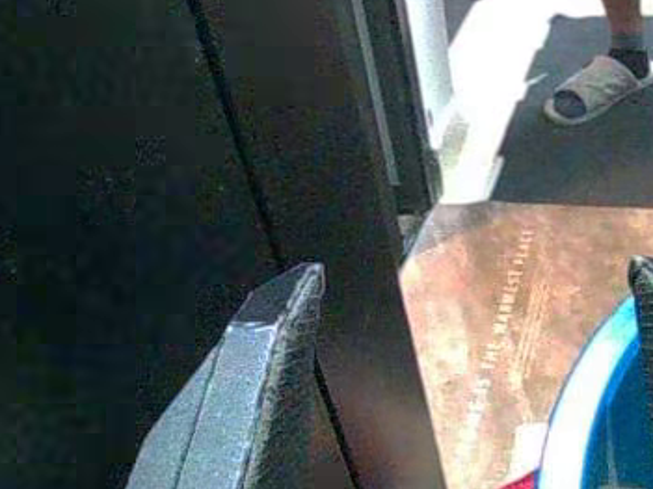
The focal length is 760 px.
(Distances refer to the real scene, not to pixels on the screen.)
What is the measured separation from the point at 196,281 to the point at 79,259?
4.8 centimetres

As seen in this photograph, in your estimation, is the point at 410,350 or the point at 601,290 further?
the point at 601,290

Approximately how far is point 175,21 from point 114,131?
37 millimetres

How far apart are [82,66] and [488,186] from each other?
41.29 inches

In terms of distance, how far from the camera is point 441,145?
1.184m

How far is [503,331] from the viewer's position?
0.929 meters

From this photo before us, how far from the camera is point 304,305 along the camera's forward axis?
10.1 cm

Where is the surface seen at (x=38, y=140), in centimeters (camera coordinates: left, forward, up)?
(5.9, 15.8, 2.1)

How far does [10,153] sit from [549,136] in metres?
1.186

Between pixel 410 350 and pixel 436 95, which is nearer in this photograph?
pixel 410 350

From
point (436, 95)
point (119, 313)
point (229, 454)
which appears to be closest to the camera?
point (229, 454)

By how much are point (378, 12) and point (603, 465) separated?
2.703 feet

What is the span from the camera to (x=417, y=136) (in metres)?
1.096

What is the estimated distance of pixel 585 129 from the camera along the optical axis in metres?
1.236

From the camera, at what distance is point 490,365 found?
897 millimetres

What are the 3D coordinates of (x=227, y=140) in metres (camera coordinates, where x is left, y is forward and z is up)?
(0.029, 0.225, 0.031)

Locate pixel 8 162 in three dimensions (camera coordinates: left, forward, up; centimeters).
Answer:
(6.2, 15.2, 1.6)

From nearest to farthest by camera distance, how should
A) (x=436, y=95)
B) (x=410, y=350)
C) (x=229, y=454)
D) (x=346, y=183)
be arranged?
(x=229, y=454) < (x=346, y=183) < (x=410, y=350) < (x=436, y=95)

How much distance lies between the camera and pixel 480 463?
80.3cm

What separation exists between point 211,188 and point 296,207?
0.182 feet

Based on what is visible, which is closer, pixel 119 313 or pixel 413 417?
pixel 119 313

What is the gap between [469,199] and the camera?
3.780 ft

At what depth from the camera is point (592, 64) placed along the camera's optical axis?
1.284 metres
